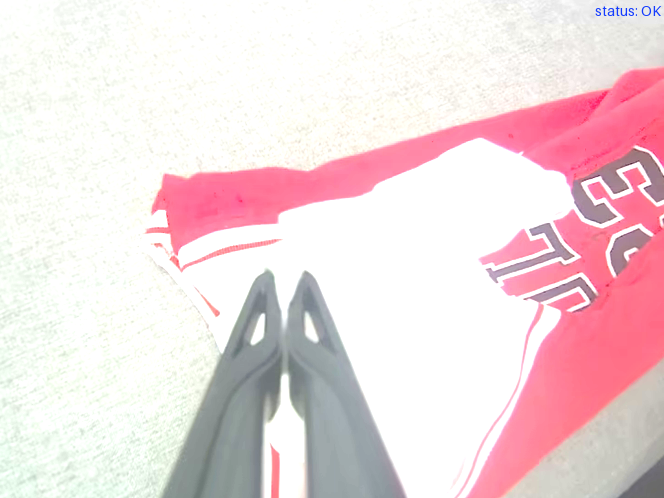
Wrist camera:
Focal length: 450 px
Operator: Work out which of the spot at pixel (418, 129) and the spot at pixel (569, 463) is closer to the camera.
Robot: The spot at pixel (569, 463).
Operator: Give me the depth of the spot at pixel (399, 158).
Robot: About 10.4 in.
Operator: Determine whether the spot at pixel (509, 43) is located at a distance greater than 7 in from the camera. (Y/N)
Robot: Y.
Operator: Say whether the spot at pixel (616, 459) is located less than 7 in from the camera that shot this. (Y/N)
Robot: N.
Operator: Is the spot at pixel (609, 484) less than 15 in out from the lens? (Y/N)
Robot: Y.
